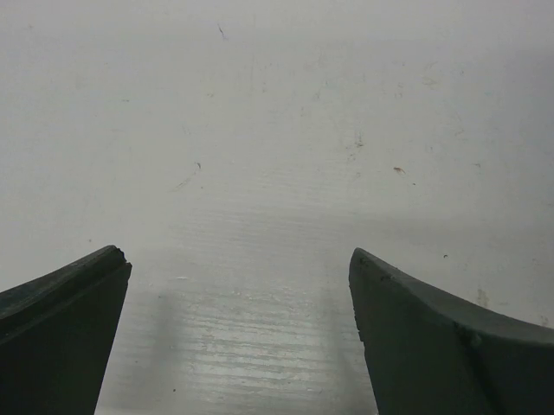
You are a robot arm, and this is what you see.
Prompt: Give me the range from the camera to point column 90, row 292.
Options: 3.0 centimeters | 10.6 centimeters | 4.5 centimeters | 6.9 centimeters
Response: 10.6 centimeters

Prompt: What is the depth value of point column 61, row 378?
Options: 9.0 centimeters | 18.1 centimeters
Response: 9.0 centimeters

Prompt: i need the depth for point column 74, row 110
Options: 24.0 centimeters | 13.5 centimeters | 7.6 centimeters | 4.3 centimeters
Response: 24.0 centimeters

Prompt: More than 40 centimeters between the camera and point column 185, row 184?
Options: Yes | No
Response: No

